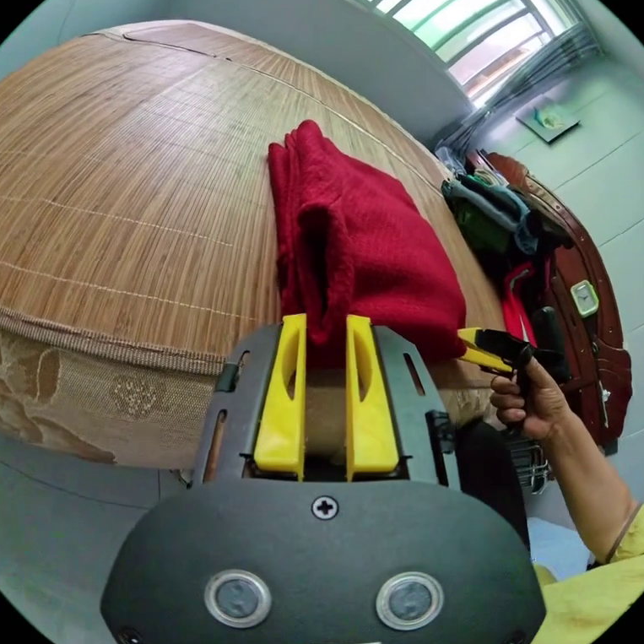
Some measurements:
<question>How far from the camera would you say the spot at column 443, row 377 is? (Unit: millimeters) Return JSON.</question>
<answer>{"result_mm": 354}</answer>
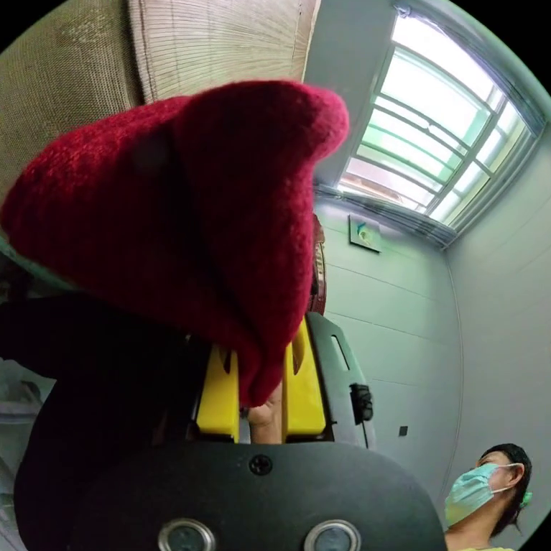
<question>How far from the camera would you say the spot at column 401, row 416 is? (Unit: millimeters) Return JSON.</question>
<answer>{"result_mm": 1757}</answer>
